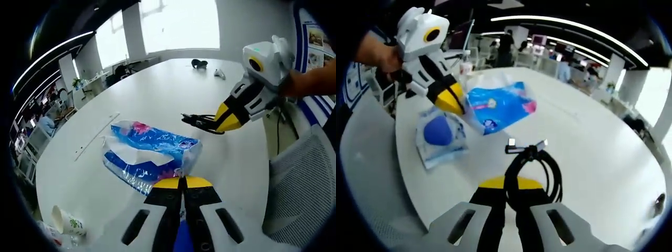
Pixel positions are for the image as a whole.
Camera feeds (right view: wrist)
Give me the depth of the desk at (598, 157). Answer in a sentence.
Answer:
As far as I can tell, the desk at (598, 157) is 10.2in from the camera.
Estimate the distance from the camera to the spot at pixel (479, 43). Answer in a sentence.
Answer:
Relative to the camera, the spot at pixel (479, 43) sits at a depth of 158.1in.
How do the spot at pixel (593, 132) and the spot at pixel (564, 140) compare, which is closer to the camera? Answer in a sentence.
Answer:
Weighing the spot at pixel (593, 132) against the spot at pixel (564, 140) for camera distance, the nearer is the spot at pixel (564, 140).
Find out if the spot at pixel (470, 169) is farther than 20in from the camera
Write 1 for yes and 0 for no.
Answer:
0
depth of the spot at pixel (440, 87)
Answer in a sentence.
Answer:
Measured from the camera, the spot at pixel (440, 87) is 5.2in away.
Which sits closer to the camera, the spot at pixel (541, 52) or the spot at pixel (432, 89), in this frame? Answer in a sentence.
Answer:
Of the spot at pixel (432, 89) and the spot at pixel (541, 52), the one nearer the lens is the spot at pixel (432, 89).
